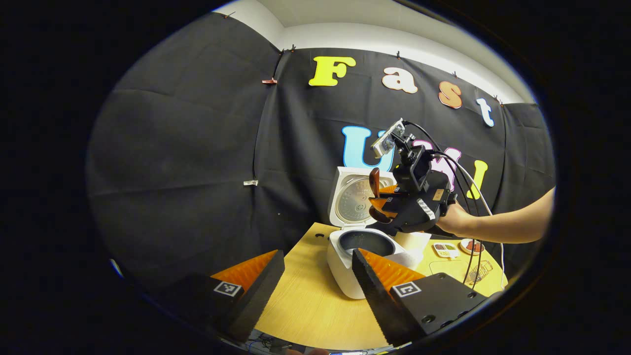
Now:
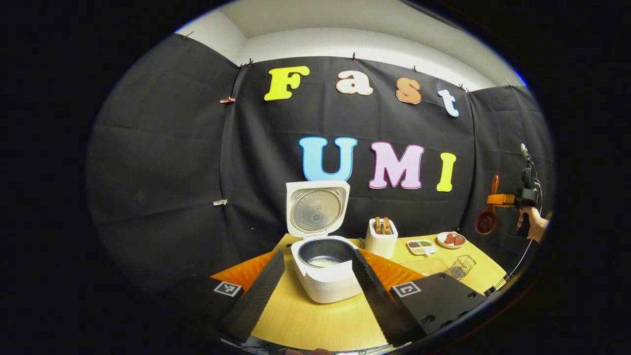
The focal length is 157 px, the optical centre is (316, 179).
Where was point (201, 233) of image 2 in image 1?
[224, 214]
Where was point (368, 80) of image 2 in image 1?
[412, 78]
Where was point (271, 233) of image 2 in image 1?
[299, 222]
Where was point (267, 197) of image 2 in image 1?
[301, 183]
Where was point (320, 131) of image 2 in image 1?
[364, 122]
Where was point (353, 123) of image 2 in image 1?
[397, 118]
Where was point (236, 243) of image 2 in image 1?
[259, 228]
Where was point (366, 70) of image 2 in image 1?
[411, 69]
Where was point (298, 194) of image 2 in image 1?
[349, 179]
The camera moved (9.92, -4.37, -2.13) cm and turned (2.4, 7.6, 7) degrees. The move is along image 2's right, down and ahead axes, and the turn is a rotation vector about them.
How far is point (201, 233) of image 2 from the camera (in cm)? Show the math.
Match in image 1: (224, 214)
Lens distortion: too large to triangulate
Depth ≈ 66.6 cm
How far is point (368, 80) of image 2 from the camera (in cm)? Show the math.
Match in image 1: (412, 78)
Lens distortion: too large to triangulate
Depth ≈ 80.1 cm
